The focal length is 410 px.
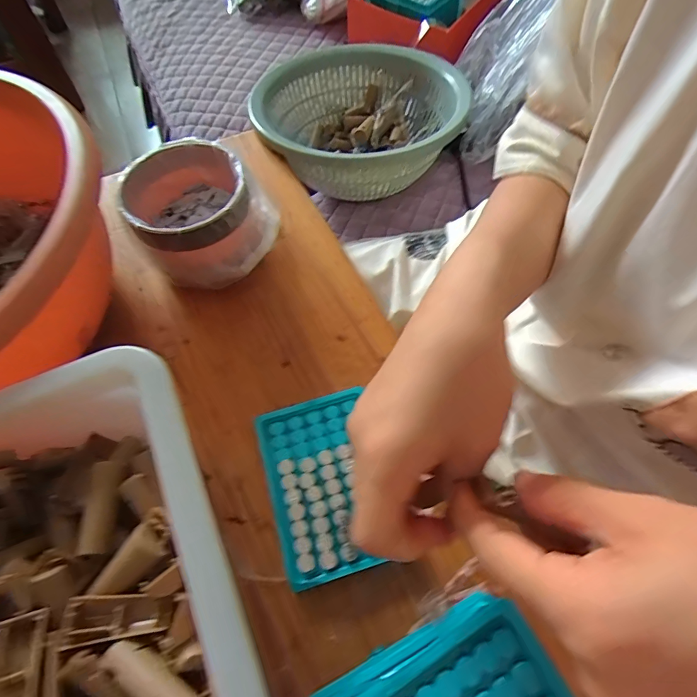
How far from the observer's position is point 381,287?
0.429 metres

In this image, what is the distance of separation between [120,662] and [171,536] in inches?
2.14

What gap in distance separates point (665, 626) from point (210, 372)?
34.3cm

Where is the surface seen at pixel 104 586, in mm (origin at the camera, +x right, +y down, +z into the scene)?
(-125, 122, 212)

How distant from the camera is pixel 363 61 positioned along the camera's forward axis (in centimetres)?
61.2

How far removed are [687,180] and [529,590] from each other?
17.5 cm

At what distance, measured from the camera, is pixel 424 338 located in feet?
0.579

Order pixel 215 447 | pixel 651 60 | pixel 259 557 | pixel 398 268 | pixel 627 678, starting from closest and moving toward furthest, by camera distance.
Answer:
1. pixel 627 678
2. pixel 651 60
3. pixel 259 557
4. pixel 215 447
5. pixel 398 268

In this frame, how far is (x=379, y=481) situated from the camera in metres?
0.161

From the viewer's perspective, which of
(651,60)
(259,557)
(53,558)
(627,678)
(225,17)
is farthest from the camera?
(225,17)

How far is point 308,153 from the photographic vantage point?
18.27 inches

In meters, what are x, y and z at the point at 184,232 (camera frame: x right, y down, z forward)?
(-0.138, -0.097, 0.348)

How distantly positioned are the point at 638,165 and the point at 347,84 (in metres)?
0.559

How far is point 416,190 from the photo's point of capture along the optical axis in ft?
1.913

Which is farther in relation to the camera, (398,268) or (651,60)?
(398,268)

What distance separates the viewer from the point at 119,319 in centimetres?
39.2

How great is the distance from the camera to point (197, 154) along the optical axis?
404mm

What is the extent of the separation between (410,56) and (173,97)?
427mm

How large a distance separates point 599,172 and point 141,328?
0.381 meters

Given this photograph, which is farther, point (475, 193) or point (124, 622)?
point (475, 193)

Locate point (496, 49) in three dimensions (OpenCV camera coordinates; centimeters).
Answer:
(20.0, -40.3, 55.7)

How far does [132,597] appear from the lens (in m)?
0.208

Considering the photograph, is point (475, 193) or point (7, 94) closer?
point (7, 94)
